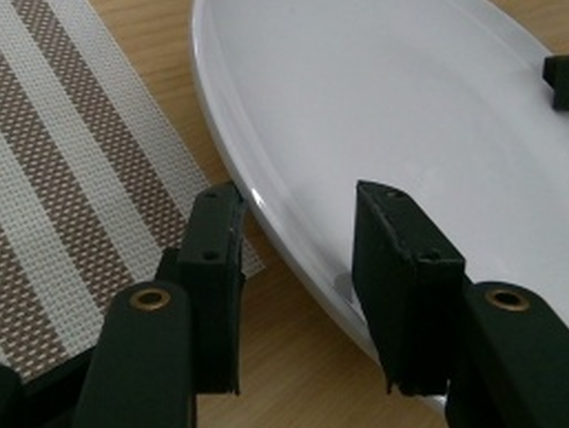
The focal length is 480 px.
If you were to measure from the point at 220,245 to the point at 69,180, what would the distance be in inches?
2.94

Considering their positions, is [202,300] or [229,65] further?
[229,65]

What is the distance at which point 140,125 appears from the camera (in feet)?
0.496

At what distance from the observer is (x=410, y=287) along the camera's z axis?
0.075m

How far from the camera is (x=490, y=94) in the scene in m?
0.217

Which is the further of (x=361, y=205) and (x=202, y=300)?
(x=361, y=205)

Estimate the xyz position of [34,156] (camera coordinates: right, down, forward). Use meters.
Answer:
(-0.070, -0.016, 0.130)

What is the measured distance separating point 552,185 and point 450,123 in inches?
2.12

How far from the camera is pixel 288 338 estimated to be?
142 millimetres

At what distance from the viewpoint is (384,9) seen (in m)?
0.208

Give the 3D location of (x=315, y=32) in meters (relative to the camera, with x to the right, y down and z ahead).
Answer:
(0.011, -0.069, 0.180)

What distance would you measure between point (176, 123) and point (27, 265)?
66 mm

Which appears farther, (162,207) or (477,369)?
(162,207)

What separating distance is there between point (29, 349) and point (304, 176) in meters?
0.084

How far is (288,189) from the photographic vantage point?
0.126 metres

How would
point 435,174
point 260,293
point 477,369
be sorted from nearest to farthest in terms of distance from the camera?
point 477,369
point 260,293
point 435,174

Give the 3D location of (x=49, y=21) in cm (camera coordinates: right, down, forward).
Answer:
(-7.9, -6.5, 15.4)

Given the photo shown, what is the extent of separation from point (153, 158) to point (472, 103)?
0.466 feet

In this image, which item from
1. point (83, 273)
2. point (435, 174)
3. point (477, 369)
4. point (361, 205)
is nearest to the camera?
point (477, 369)

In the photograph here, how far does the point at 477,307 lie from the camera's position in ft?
0.226

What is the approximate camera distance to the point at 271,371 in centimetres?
13.5

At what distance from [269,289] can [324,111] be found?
0.066m

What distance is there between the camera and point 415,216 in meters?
0.088
